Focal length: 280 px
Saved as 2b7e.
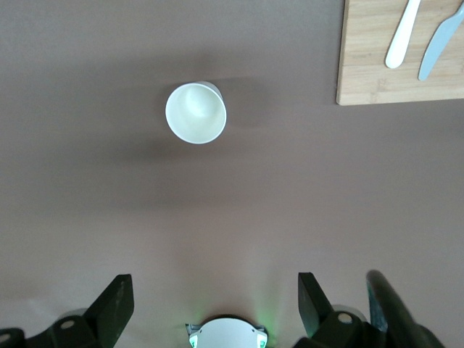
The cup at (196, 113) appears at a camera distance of 425 millimeters.
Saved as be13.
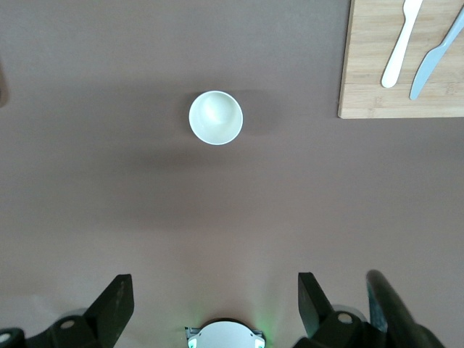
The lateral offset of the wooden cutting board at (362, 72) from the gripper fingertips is 212 millimeters right.
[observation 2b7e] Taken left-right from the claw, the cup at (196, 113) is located 42 millimeters left.
